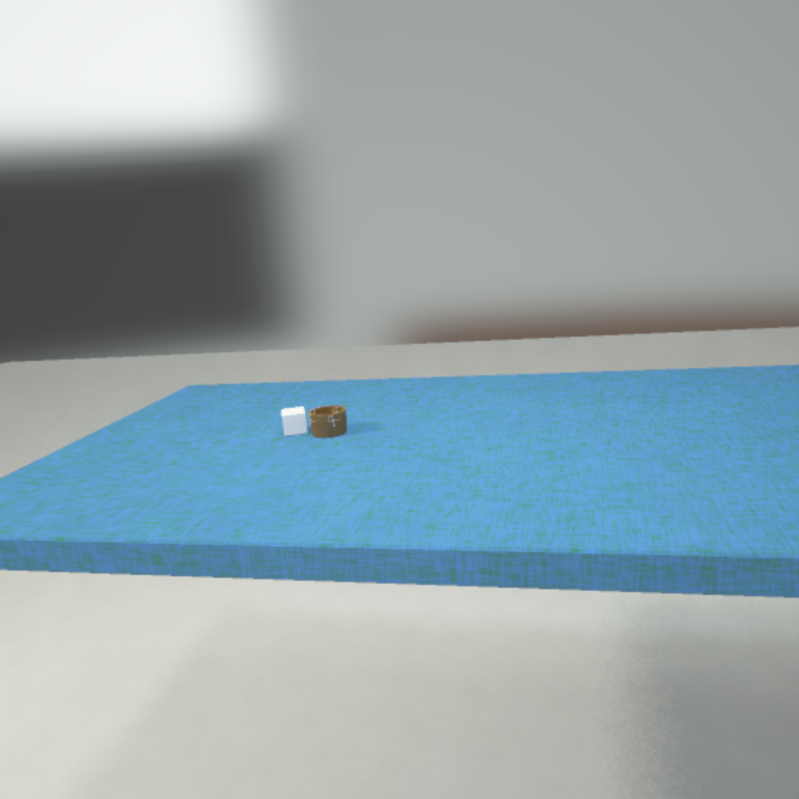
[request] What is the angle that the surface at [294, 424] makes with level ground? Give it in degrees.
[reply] 90
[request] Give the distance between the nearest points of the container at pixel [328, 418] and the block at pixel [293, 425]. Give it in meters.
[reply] 0.005
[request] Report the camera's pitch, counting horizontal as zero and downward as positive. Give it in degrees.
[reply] 14
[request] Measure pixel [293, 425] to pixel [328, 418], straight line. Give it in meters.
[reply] 0.048
